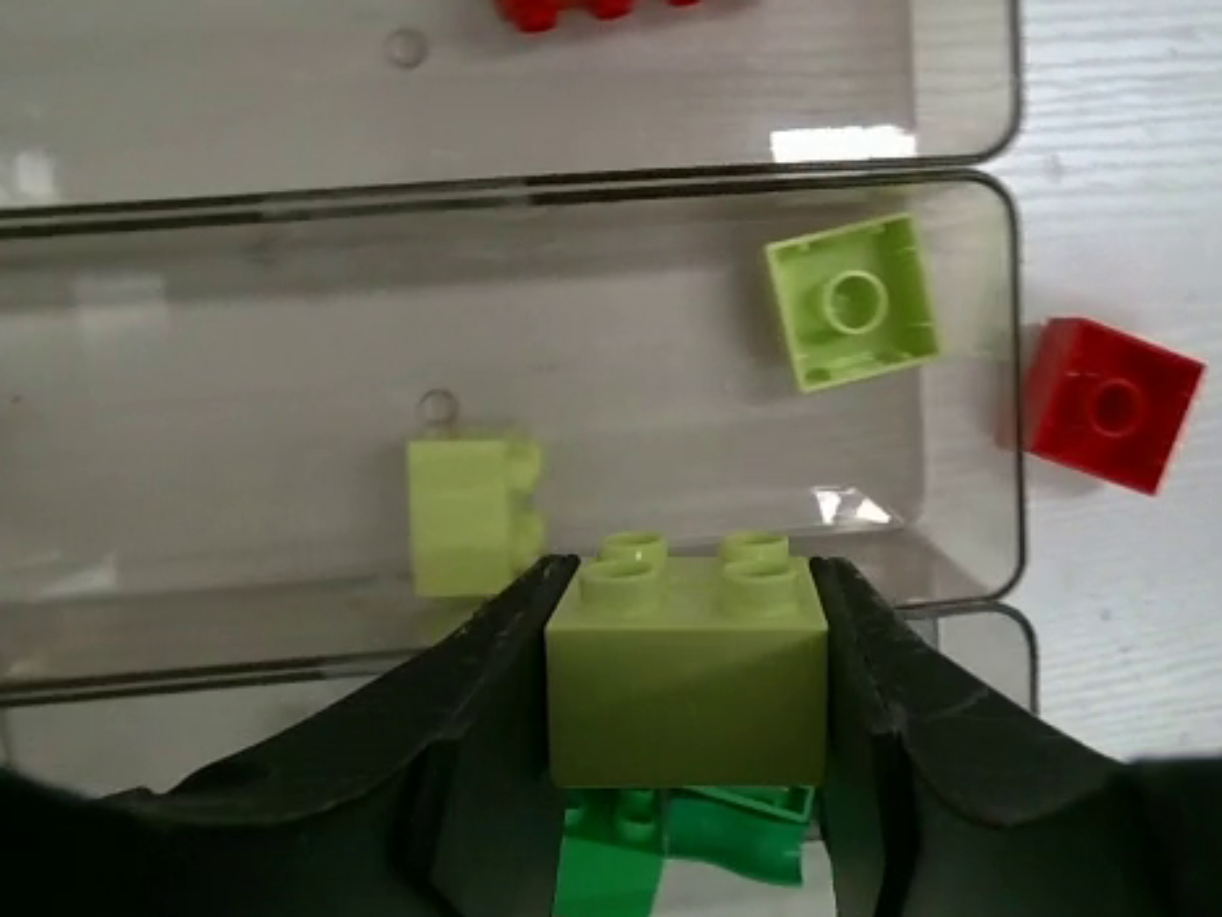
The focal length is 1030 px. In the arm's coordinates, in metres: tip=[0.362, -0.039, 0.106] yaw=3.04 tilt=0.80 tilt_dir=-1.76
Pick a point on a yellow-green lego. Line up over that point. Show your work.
Yellow-green lego: at (687, 684)
Spot straight below the gripper: (692, 578)
Offset right in the picture ≈ -0.002 m
Offset up in the picture ≈ -0.005 m
Picture right, in the arm's axes = (cos(yaw), sin(yaw)) = (cos(3.04), sin(3.04)) = (-0.995, 0.101)
Picture up, in the arm's axes = (-sin(yaw), cos(yaw)) = (-0.101, -0.995)
Move = offset right · picture right + offset up · picture up = -0.002 · (-0.995, 0.101) + (-0.005) · (-0.101, -0.995) = (0.002, 0.005) m
Target = tip + move = (0.362, -0.039) + (0.002, 0.005) = (0.364, -0.034) m
Distance to move = √(0.002² + 0.005²) = 0.005 m
Lined up before the move (within 0.02 m)? 0.005 < 0.02, so yes
